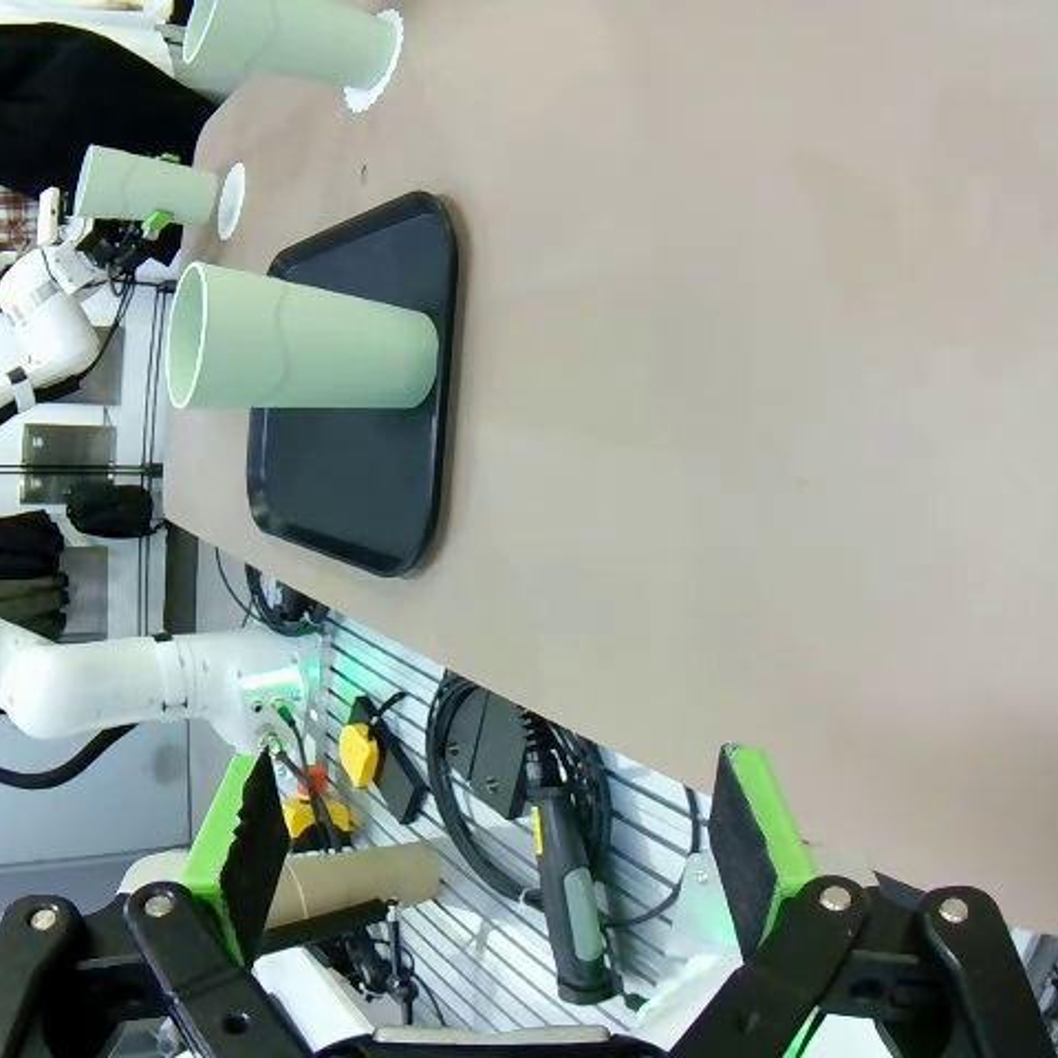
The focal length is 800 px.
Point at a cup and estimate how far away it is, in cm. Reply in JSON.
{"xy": [256, 340], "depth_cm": 42.1}
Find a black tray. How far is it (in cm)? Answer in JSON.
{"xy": [344, 483], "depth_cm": 61.4}
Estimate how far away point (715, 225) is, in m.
0.326
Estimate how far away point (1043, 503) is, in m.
0.218
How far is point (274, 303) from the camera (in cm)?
42.7
